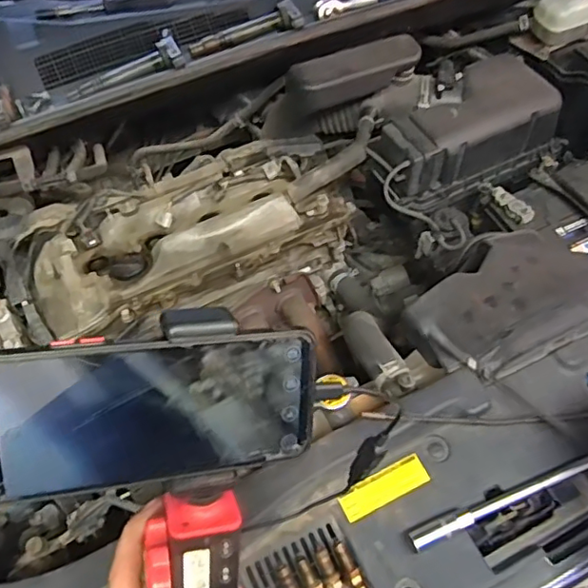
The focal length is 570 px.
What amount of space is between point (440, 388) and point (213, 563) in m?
0.413

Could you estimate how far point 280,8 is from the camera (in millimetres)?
849

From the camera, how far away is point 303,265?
100.6 centimetres

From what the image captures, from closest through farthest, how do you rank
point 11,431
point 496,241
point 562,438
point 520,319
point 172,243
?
point 11,431 → point 562,438 → point 520,319 → point 496,241 → point 172,243

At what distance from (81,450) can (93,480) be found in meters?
0.017

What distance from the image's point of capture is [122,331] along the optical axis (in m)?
0.825

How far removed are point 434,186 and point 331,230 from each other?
0.210m

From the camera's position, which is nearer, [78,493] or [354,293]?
[78,493]

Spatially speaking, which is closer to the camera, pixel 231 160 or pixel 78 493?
pixel 78 493

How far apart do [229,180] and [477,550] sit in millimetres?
698

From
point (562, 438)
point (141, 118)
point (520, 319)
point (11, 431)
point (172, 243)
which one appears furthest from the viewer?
point (141, 118)

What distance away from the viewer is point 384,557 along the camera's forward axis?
0.562 meters

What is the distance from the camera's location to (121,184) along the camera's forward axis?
131.1cm

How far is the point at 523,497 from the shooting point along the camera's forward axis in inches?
23.43

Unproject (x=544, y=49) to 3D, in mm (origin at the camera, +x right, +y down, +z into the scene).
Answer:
(462, -449, 1064)

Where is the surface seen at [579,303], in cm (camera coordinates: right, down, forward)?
(34.8, 1.2, 69.5)

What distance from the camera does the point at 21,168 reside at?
82.6cm

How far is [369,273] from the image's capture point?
51.11 inches

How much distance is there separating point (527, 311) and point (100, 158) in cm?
68.4

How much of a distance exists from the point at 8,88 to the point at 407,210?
0.640m

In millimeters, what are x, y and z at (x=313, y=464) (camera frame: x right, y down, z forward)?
(21, 185, 612)

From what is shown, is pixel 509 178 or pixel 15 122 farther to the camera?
pixel 509 178

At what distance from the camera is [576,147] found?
1140 mm
